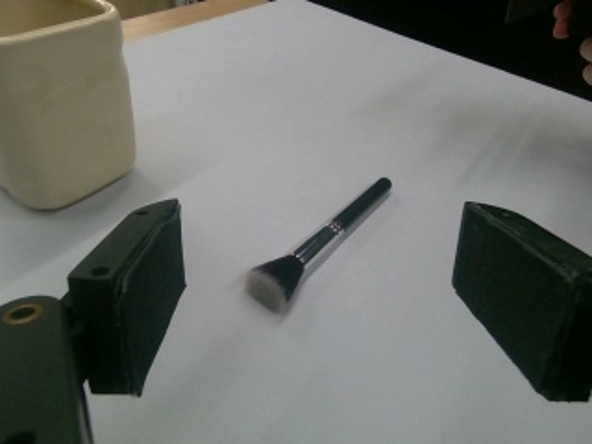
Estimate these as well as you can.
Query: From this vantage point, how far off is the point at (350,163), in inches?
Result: 13.4
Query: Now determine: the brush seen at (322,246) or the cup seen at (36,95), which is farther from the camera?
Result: brush
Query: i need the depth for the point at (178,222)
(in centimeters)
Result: 9.8
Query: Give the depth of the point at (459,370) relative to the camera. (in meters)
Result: 0.220
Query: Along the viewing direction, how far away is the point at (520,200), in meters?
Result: 0.343
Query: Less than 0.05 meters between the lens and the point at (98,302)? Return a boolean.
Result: false
